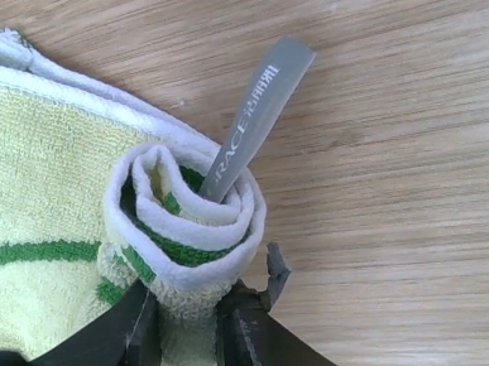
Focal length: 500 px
**Which has the larger depth value, the towel or the grey tag at (x=282, y=68)?
a. the grey tag
b. the towel**
b

**How long is the grey tag at (x=282, y=68) please?
a. 3 inches
b. 1 inch
c. 4 inches
d. 2 inches**
d

**Measure how far the grey tag at (x=282, y=68) and the towel at (x=47, y=187) are from each other.
a. 3 inches
b. 7 inches**
a

